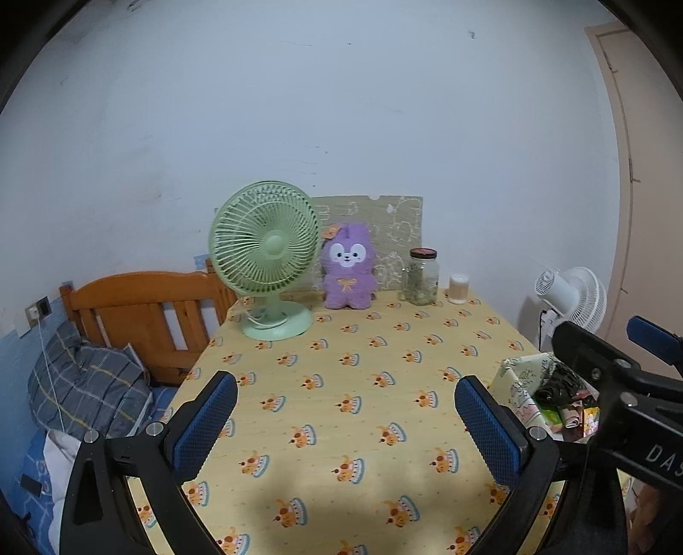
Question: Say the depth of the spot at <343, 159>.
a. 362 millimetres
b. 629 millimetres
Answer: b

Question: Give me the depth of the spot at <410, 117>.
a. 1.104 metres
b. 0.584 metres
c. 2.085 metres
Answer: b

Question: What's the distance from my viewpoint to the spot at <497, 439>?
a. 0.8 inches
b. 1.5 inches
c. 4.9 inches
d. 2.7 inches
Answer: d

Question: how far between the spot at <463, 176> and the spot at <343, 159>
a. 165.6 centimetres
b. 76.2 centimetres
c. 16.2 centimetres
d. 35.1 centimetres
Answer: d

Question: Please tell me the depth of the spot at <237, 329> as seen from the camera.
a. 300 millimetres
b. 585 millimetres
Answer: b

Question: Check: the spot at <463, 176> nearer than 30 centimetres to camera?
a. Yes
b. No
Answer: b

